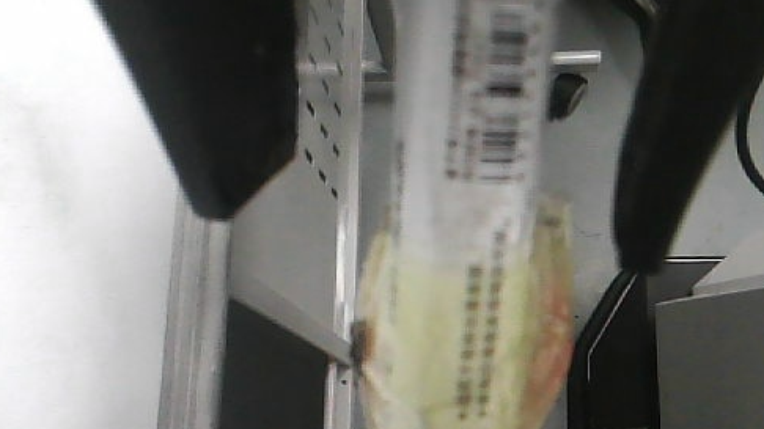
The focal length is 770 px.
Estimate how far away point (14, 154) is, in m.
0.235
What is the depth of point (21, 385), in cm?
22.7
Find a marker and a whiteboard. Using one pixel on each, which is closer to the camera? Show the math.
Marker: at (467, 357), depth: about 8.4 cm
Whiteboard: at (29, 357), depth: about 23.0 cm
Compare the depths: 8.4 < 23.0
Closer to the camera: marker
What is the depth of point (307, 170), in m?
0.584
